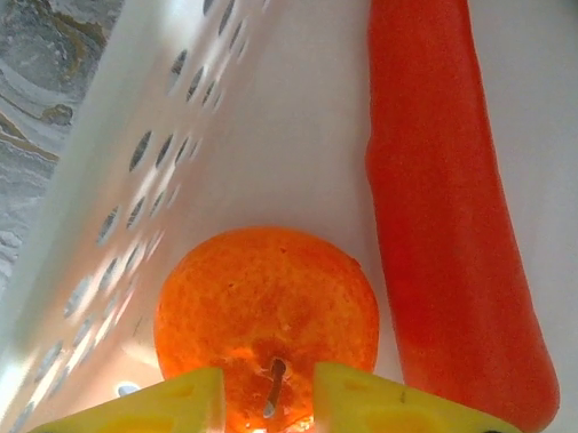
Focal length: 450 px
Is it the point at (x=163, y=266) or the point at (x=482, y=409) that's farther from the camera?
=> point at (x=163, y=266)
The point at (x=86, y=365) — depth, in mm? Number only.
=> 116
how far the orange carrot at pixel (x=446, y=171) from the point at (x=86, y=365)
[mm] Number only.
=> 109
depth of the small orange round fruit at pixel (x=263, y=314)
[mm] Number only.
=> 105
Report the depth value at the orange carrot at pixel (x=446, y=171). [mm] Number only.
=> 120
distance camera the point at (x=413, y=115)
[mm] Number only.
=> 122
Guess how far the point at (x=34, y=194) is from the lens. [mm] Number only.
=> 143
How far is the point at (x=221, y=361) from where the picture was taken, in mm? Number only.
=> 105
